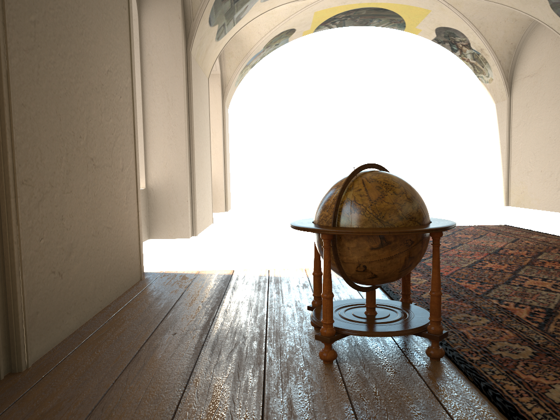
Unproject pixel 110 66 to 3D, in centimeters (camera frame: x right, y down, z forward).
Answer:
(-192, -173, 549)

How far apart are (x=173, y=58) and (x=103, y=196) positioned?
20.6 feet

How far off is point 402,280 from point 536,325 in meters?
1.20

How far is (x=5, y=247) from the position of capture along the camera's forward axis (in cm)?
336

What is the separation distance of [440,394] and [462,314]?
1.78 metres

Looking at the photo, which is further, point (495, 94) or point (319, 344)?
point (495, 94)

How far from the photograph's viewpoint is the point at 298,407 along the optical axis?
2.85m

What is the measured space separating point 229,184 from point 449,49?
35.1 feet

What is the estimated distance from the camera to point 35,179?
12.1 feet

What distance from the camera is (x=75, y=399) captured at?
3000 millimetres

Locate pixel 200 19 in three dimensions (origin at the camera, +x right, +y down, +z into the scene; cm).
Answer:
(-175, -443, 1076)

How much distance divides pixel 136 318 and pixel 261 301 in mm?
1320

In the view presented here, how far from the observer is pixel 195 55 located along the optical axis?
37.9ft

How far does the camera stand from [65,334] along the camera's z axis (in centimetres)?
418

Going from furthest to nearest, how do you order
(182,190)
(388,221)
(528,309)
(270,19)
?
(270,19) > (182,190) > (528,309) > (388,221)

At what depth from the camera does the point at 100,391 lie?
311 cm

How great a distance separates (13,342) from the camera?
3417mm

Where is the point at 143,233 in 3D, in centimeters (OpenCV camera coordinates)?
(-294, 30, 1039)

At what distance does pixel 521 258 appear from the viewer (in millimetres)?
7421

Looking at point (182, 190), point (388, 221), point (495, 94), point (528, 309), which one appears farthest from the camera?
point (495, 94)

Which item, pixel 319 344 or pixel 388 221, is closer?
pixel 388 221

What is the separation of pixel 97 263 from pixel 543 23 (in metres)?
15.2

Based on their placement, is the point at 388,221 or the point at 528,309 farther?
the point at 528,309
